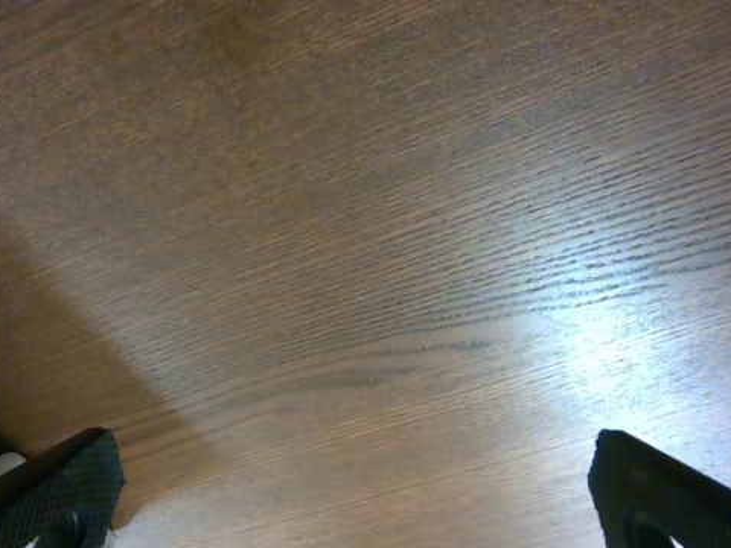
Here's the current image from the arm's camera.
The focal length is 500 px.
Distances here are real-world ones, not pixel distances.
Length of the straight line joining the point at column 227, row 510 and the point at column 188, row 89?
216 millimeters
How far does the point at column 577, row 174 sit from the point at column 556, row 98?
30 millimeters
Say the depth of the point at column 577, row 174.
186 millimeters
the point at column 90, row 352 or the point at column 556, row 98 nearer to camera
the point at column 556, row 98
